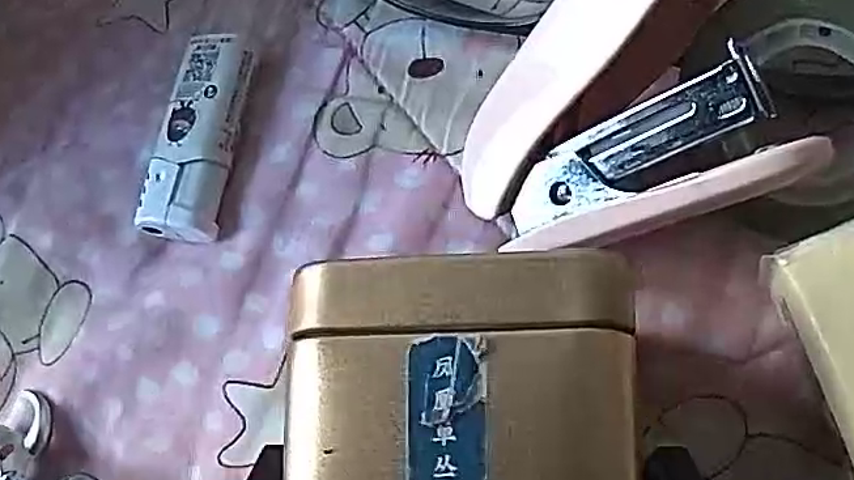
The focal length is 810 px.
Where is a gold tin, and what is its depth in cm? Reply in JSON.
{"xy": [462, 458], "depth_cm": 9.5}
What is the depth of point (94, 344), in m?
0.161
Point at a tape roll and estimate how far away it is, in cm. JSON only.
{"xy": [848, 28], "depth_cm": 12.0}
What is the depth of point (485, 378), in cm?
9.9
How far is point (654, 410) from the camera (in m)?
0.137
